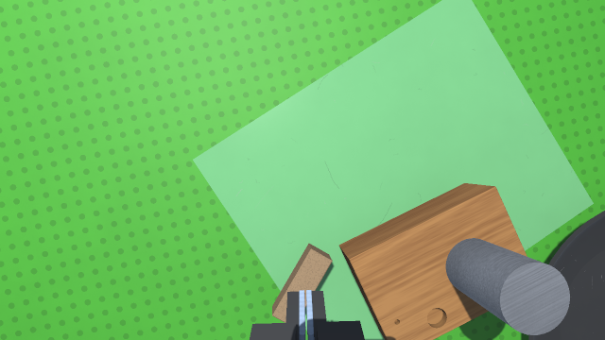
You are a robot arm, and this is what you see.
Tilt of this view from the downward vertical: 4 deg
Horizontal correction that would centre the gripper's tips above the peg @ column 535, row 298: 13.4 cm
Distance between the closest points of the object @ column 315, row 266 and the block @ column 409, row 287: 1.1 cm
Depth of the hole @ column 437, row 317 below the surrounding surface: 0.6 cm
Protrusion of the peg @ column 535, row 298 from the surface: 6.3 cm
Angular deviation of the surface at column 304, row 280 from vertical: 90 deg
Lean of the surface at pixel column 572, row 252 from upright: 68 deg
